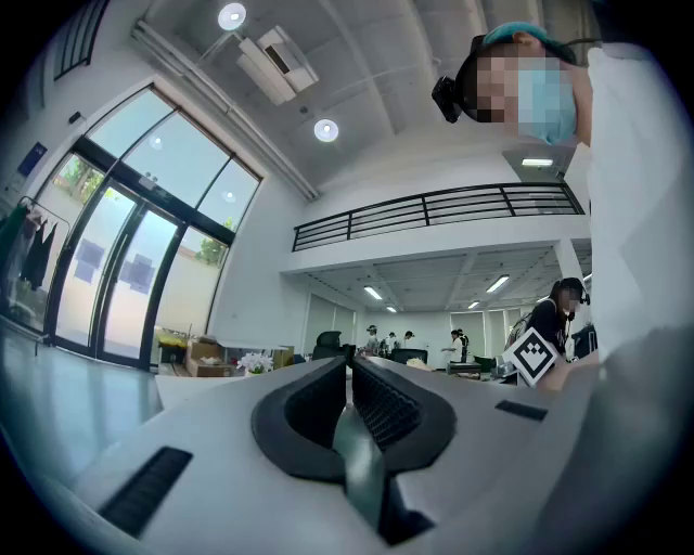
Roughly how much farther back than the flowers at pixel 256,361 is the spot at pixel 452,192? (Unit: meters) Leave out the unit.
1.66

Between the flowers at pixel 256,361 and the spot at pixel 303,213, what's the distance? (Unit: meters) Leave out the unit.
4.46

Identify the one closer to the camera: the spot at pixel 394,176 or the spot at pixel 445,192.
spot at pixel 445,192

